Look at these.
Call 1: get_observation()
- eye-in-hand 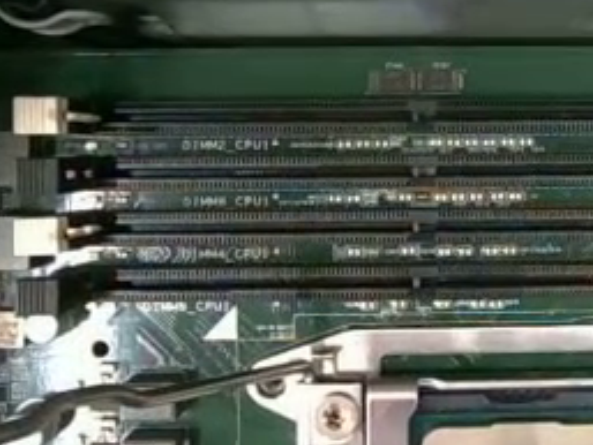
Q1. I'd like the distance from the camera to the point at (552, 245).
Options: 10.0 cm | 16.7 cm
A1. 16.7 cm

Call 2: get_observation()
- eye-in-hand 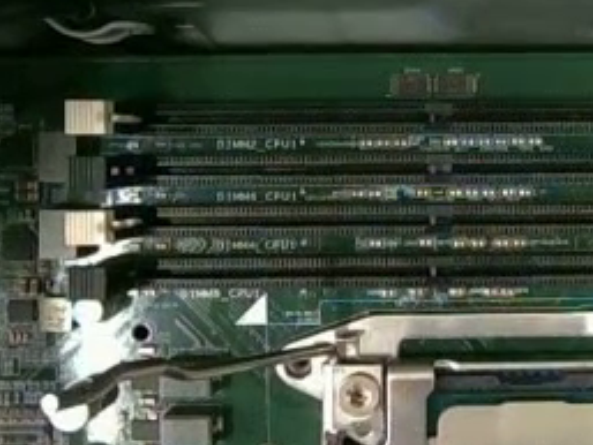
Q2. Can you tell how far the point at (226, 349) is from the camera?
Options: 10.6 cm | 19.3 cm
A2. 19.3 cm

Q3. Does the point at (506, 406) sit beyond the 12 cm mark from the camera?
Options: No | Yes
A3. Yes

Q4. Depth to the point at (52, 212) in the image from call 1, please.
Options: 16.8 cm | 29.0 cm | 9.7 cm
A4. 16.8 cm

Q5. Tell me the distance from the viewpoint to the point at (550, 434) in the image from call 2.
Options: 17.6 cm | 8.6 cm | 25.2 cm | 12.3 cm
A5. 17.6 cm

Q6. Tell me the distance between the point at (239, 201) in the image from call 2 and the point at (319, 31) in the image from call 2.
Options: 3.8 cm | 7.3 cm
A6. 3.8 cm

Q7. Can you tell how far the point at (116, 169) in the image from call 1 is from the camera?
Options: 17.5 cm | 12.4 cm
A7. 17.5 cm

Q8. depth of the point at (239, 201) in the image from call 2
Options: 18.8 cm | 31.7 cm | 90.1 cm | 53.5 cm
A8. 18.8 cm

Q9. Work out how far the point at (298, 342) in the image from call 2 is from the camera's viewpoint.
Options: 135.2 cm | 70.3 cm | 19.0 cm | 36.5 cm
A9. 19.0 cm

